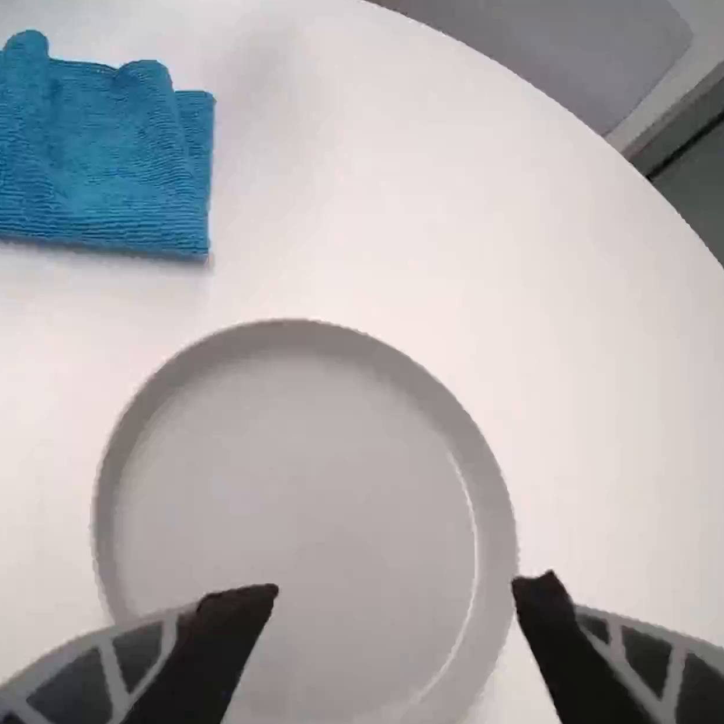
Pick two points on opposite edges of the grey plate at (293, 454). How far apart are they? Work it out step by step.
Real size ~ 18.6 cm
Opposite edges: (163, 367), (460, 714)
Apparent size = sqrt((460 - 163)**2 + (714 - 367)**2) = 457 px
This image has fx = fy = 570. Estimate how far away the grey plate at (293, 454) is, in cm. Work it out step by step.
Distance = focal length * real size / apparent size = 570 * 18.6 / 457 = 23.2 cm
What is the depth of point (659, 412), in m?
0.412
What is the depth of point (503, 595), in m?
0.263
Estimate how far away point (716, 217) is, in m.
0.957
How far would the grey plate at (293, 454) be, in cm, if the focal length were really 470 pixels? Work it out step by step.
Distance = focal length * real size / apparent size = 470 * 18.6 / 457 = 19.1 cm
